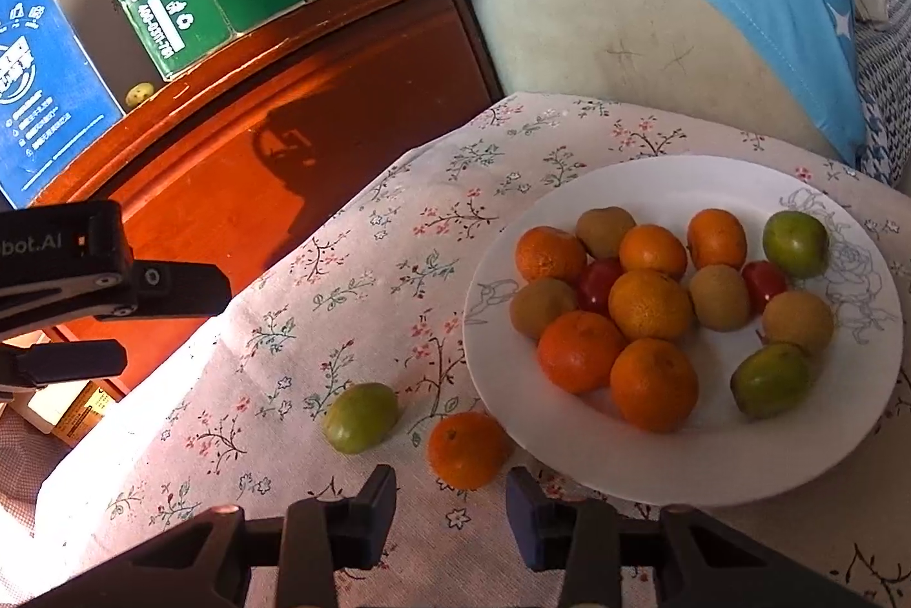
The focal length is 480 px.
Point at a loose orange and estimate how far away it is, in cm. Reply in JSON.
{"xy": [467, 450], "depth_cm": 16.8}
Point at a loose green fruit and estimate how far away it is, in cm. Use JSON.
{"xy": [360, 417], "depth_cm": 20.2}
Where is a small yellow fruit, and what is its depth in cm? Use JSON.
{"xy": [140, 94], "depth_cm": 33.9}
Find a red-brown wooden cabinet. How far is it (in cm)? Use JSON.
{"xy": [350, 91], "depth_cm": 33.5}
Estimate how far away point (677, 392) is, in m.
0.146
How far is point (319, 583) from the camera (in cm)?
6.5
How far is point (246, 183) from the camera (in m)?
0.327
